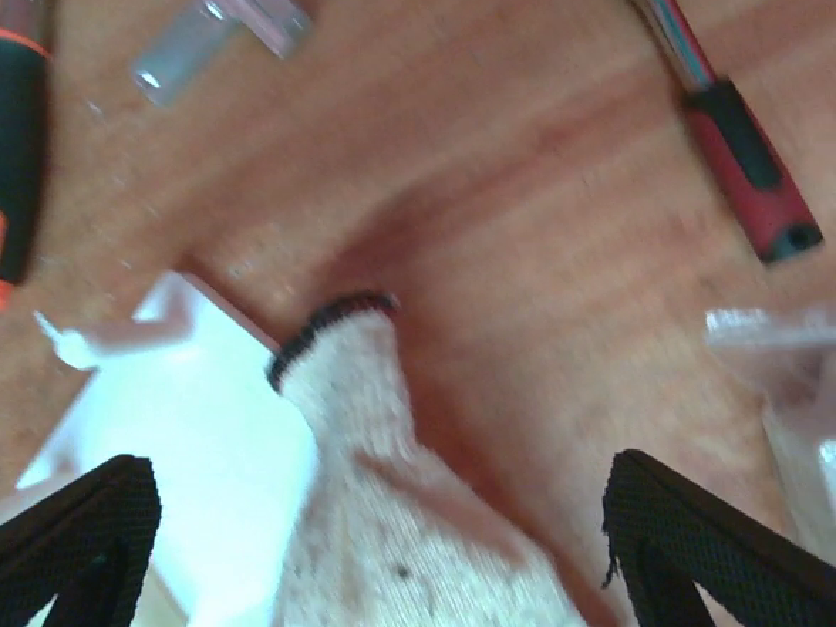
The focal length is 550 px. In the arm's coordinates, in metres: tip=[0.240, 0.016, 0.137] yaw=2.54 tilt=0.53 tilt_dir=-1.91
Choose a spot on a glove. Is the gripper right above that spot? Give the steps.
Glove: pixel (381, 519)
Going straight down, the gripper lands at: (420, 410)
Gap right in the picture: about -0.010 m
Gap up in the picture: about -0.026 m
Picture right, in the arm's axes = (cos(yaw), sin(yaw)) = (cos(2.54), sin(2.54)) = (-0.824, 0.566)
Picture up, in the arm's axes = (-sin(yaw), cos(yaw)) = (-0.566, -0.824)
Move = gap right * picture right + gap up * picture up = -0.010 * (-0.824, 0.566) + (-0.026) * (-0.566, -0.824) = (0.023, 0.016) m
New position = tip + move = (0.240, 0.016) + (0.023, 0.016) = (0.263, 0.032) m
Distance to move = sqrt(0.023^2 + 0.016^2) = 0.028 m
Lined up (within 0.02 m)? 0.028 >= 0.02, so no
